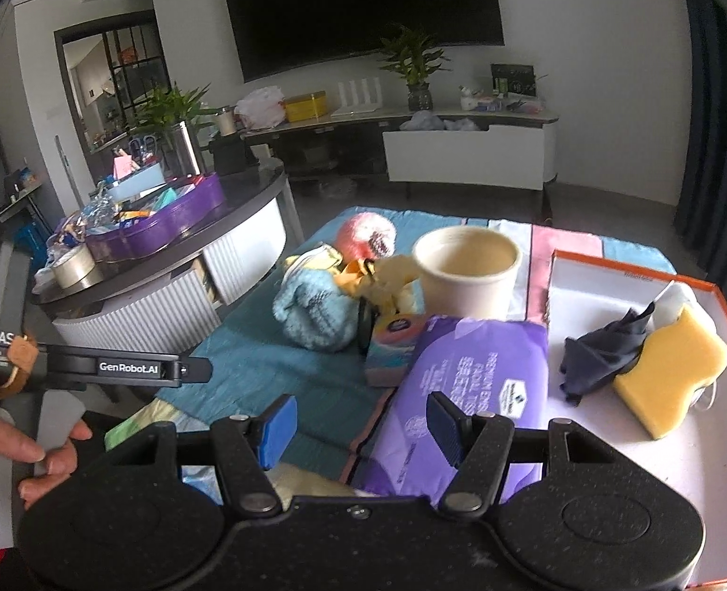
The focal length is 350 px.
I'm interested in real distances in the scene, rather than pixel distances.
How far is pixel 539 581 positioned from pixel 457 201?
5.223 ft

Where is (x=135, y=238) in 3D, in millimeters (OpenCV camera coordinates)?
(-372, -99, 481)

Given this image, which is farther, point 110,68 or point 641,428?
point 110,68

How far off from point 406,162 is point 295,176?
0.617 metres

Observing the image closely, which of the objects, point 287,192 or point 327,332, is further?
point 287,192

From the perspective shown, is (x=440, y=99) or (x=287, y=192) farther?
(x=440, y=99)

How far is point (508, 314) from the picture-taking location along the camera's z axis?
0.348 m

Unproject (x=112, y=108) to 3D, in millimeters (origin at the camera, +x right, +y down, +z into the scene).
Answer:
(-2963, -2289, 2941)

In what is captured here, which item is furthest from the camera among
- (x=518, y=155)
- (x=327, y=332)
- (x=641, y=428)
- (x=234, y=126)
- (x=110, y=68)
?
(x=110, y=68)

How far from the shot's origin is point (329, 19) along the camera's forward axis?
1280 mm

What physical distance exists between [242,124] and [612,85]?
1.789 meters

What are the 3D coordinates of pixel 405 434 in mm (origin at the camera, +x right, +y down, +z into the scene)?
(23, 77, 183)

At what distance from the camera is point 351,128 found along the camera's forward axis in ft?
4.556

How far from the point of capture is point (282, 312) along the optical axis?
0.330 metres

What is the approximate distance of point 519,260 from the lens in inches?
9.68

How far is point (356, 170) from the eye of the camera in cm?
152.8

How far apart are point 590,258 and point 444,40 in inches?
53.81

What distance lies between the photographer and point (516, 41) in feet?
3.606

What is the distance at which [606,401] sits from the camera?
9.05 inches

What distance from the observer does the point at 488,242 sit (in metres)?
0.288

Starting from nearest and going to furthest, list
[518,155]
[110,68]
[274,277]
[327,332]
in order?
[327,332] → [274,277] → [518,155] → [110,68]

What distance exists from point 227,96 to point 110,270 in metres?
1.800

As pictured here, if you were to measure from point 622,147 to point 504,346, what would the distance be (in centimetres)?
160.9
